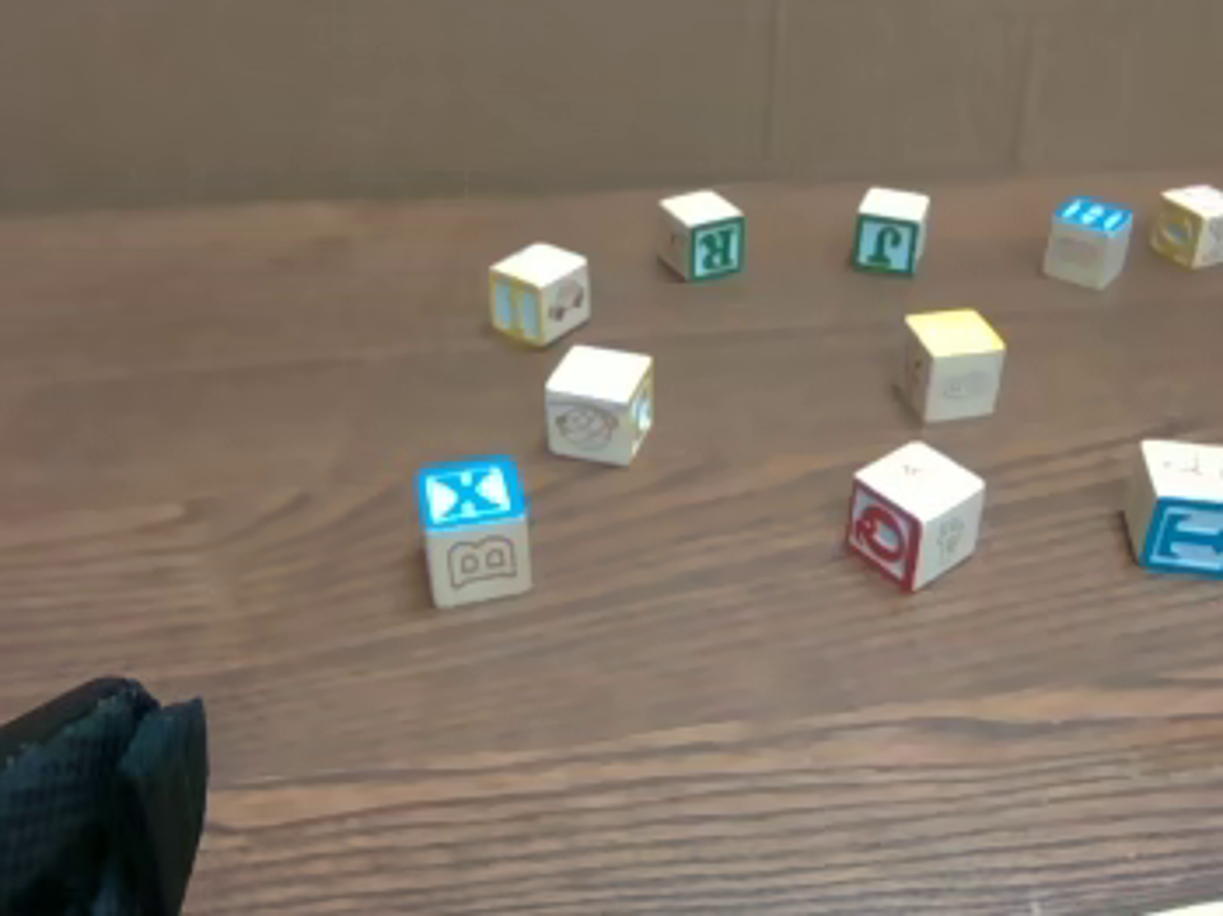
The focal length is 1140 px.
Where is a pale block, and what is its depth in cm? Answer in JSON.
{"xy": [599, 382], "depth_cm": 39.4}
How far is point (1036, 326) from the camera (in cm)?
49.9
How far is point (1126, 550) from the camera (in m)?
0.370
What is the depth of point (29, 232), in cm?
56.8
